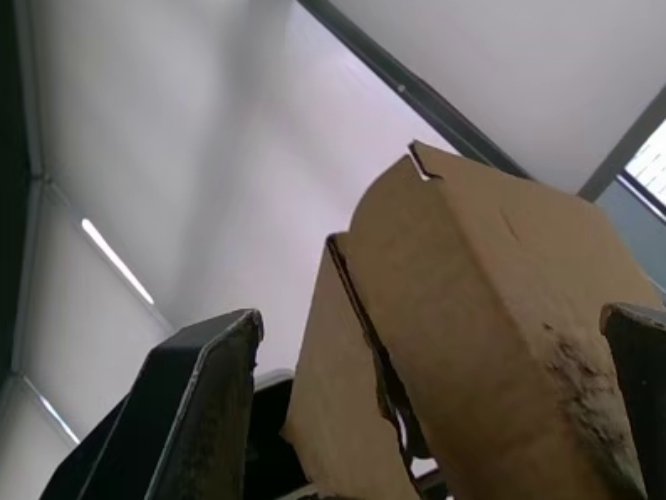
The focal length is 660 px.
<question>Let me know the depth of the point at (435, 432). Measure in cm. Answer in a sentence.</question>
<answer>The camera sees the point at (435, 432) at a depth of 9.8 cm.</answer>
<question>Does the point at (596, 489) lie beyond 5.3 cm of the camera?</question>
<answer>yes</answer>
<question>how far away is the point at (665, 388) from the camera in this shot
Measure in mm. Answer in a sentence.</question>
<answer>Along the camera's viewing axis, the point at (665, 388) is 76 mm out.</answer>
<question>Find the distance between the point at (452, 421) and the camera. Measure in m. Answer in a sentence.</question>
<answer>The point at (452, 421) lies at roughly 0.096 m from the camera.</answer>
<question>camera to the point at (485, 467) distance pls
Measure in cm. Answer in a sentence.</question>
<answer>The z-distance from the camera to the point at (485, 467) is 9.2 cm.</answer>
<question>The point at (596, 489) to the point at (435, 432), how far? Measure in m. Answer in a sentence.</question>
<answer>Measured in 3D, the distance from the point at (596, 489) to the point at (435, 432) is 0.025 m.</answer>
